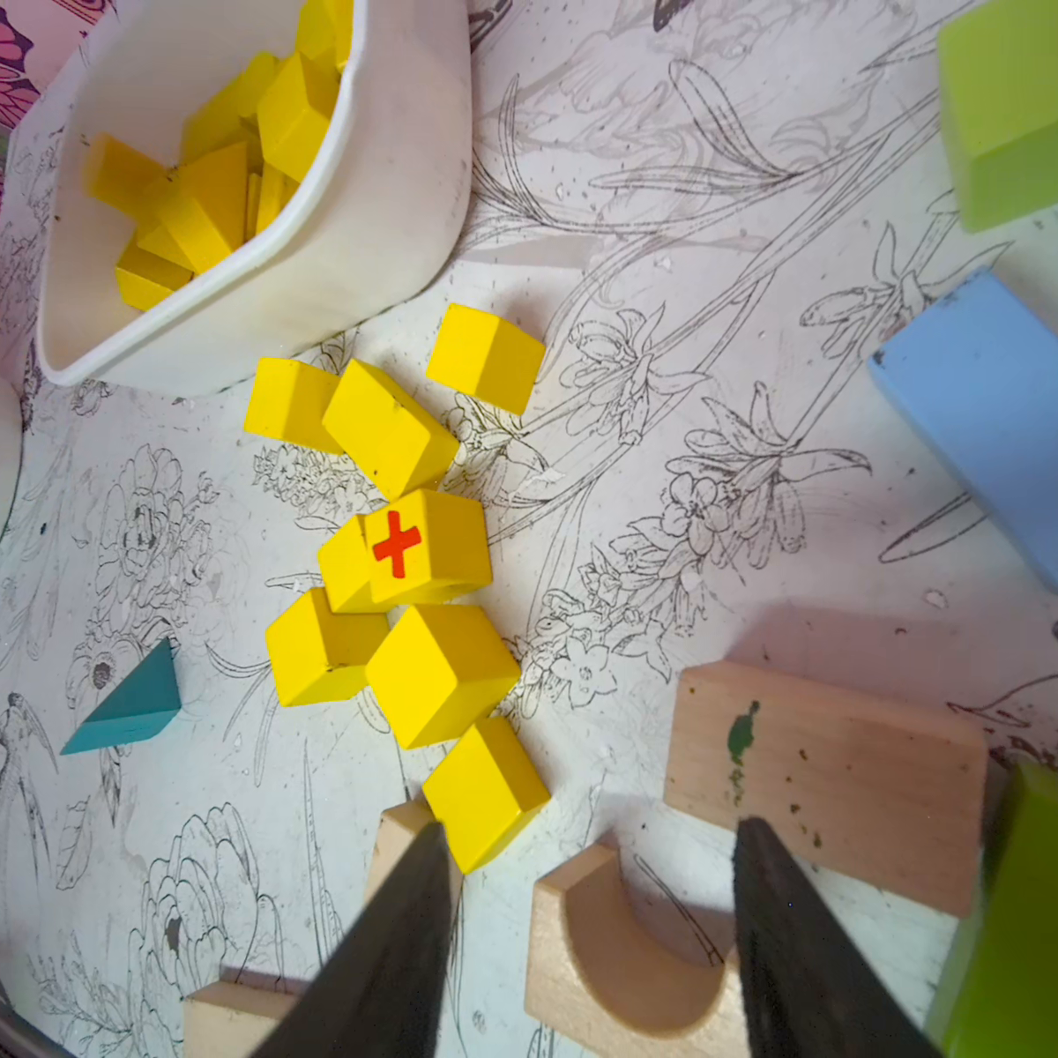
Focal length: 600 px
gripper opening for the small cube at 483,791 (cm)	3.4
